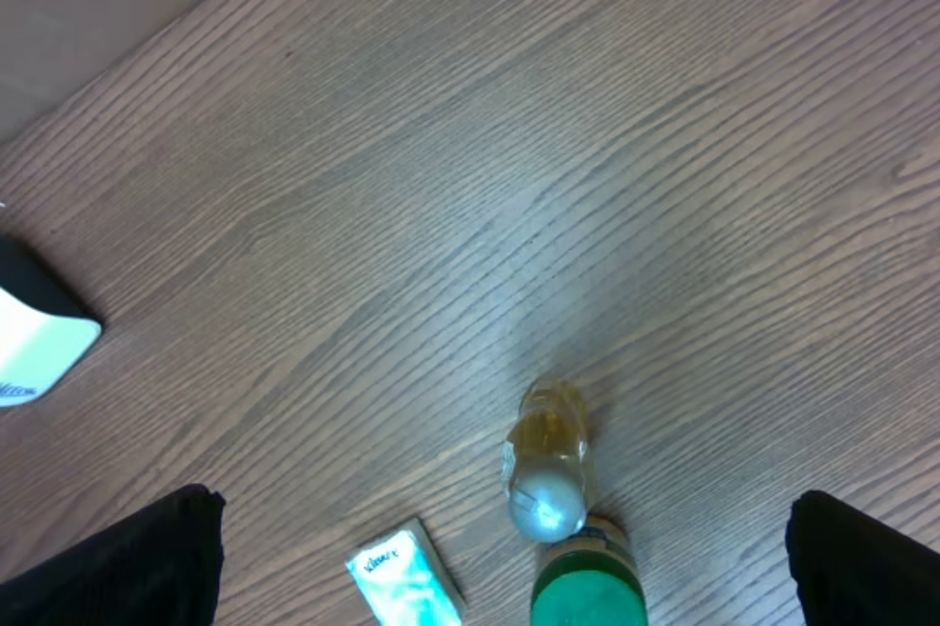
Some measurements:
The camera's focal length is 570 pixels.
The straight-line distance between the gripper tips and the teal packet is 32.5 cm.
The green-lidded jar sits 24.8 cm from the gripper's fingertips.
